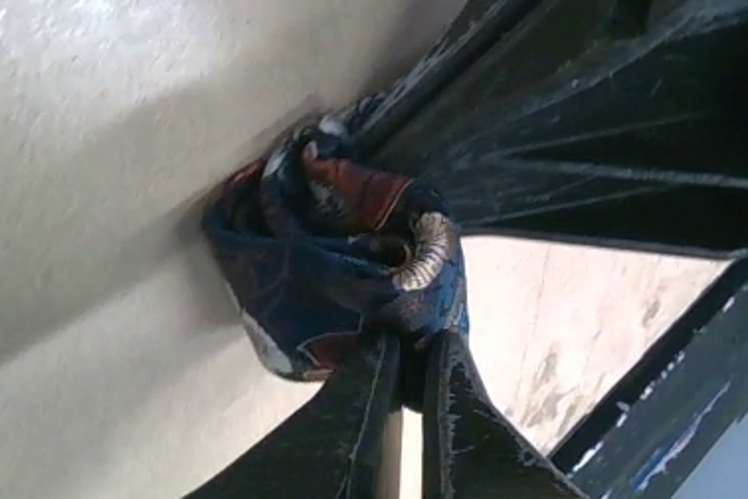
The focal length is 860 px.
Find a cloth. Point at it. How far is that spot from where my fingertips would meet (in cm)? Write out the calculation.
Where the fingertips would meet: at (418, 343), depth ≈ 14.8 cm
Cloth: at (335, 236), depth ≈ 14.6 cm
Forward = object depth − fingertip depth = 14.6 − 14.8 = -0.2 cm
Right of the fingertips ≈ -1.4 cm
Down from the fingertips ≈ -1.8 cm
Distance = √(forward² + right² + down²) = √((-0.2)² + (-1.4)² + (-1.8)²) = 2.3 cm
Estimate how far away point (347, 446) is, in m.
0.090
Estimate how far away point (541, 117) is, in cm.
13.9
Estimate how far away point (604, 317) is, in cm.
31.3
